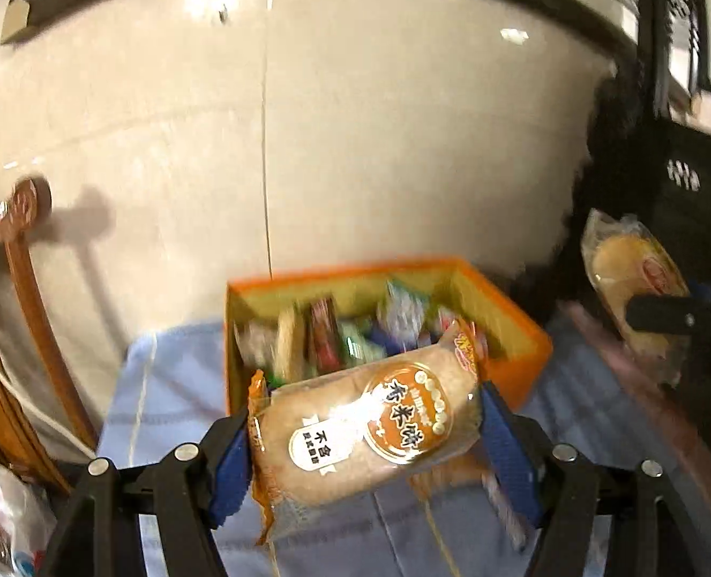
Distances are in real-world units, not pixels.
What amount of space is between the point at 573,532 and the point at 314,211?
429mm

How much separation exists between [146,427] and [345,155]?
419mm

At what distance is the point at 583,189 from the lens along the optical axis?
0.398 meters

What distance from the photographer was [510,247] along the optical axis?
530 millimetres

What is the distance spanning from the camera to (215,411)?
0.345 m

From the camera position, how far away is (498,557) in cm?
20.3

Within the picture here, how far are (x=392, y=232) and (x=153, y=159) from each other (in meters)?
0.348

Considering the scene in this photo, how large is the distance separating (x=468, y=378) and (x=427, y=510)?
237 mm

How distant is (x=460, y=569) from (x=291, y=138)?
1.618 feet

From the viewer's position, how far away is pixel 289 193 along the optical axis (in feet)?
1.344

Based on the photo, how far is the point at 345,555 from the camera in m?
0.217

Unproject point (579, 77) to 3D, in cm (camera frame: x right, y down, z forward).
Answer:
(37.1, -36.8, 37.6)

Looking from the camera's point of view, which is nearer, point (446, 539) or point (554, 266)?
point (446, 539)

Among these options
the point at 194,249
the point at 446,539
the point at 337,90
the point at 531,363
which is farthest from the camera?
the point at 194,249

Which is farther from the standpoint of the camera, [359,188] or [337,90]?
[359,188]

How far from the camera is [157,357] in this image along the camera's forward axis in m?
0.410

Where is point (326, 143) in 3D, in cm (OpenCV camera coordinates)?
(-3.8, -18.1, 38.5)

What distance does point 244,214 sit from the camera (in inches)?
16.10

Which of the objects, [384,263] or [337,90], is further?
[384,263]

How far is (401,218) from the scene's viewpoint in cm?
46.2

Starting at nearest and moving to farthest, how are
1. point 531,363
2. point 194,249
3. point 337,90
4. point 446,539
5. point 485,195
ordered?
point 446,539
point 531,363
point 337,90
point 194,249
point 485,195

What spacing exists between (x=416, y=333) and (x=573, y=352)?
0.944 feet

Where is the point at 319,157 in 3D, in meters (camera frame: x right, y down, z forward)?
(-0.047, -0.166, 0.393)
